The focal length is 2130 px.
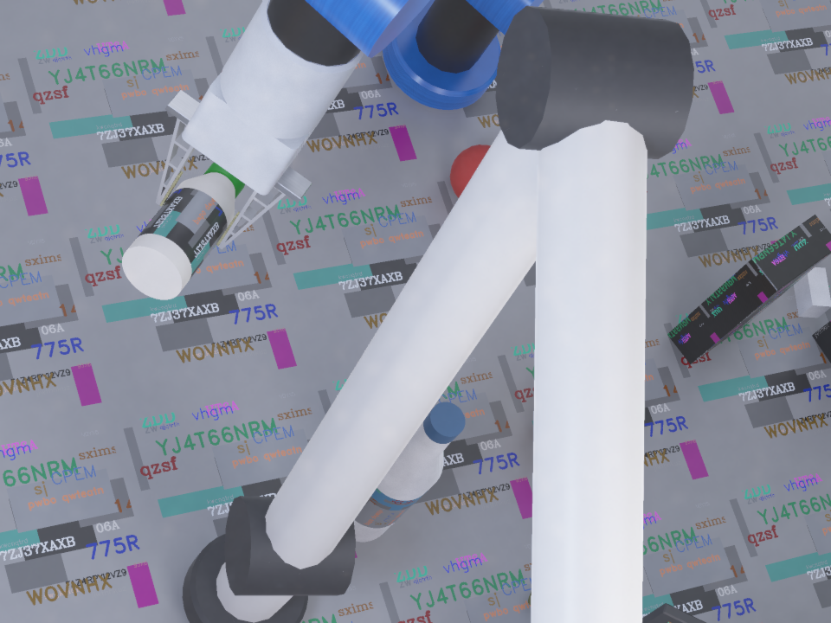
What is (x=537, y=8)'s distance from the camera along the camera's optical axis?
1.178 metres

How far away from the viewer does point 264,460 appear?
1.902 meters

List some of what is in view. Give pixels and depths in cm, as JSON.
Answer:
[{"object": "bottle", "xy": [182, 234], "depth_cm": 152.9}, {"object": "box", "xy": [752, 289], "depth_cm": 196.7}]

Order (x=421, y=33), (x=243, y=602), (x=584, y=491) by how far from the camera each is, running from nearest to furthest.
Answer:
(x=584, y=491), (x=243, y=602), (x=421, y=33)

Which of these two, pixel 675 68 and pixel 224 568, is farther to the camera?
pixel 224 568

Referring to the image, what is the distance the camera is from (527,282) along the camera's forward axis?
2.071 meters

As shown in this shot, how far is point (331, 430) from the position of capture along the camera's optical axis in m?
1.527

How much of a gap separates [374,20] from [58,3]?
78.0 cm

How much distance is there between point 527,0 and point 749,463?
19.73 inches

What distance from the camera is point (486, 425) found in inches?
78.43

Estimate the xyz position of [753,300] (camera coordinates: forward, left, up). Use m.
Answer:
(1.974, -0.313, 0.010)

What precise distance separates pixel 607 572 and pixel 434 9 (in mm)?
998

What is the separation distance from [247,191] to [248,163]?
544mm

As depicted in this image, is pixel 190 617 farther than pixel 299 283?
No

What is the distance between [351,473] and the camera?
1542 mm

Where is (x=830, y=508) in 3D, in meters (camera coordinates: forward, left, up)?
(2.084, -0.405, -0.192)

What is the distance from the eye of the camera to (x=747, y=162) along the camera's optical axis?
222.1 centimetres

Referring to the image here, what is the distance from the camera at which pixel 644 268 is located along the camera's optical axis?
1188 mm
